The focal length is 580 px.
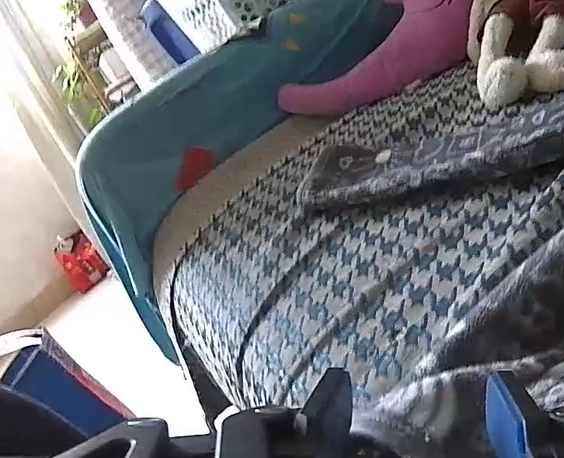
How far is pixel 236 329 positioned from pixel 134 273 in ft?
0.944

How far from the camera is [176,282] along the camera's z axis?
606 millimetres

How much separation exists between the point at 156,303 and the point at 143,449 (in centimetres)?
63.8

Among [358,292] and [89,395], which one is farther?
[89,395]

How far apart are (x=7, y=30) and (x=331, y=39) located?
2.063 m

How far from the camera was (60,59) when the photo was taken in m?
2.193

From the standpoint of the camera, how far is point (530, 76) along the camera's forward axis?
17.90 inches

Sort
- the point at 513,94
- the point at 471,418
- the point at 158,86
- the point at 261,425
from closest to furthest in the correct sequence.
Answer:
the point at 261,425 < the point at 471,418 < the point at 513,94 < the point at 158,86

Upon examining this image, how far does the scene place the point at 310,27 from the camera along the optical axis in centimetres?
72.6

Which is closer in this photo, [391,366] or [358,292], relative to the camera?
[391,366]

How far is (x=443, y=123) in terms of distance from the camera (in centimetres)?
52.4

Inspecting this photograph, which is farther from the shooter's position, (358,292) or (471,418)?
(358,292)

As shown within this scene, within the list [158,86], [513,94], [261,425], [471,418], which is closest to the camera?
[261,425]

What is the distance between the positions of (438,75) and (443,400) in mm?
540

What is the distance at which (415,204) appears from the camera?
418mm

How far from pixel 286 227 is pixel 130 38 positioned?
1177 mm

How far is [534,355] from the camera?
0.199m

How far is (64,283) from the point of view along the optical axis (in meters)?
2.637

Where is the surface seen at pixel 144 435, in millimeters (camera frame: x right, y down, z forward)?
(-23, 32, 87)

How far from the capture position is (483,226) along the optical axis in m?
0.342

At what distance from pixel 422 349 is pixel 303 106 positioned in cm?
48.3

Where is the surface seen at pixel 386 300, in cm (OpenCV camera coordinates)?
(6.1, 4.2, 33.4)

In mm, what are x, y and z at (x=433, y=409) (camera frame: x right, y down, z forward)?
(50, 61, 184)
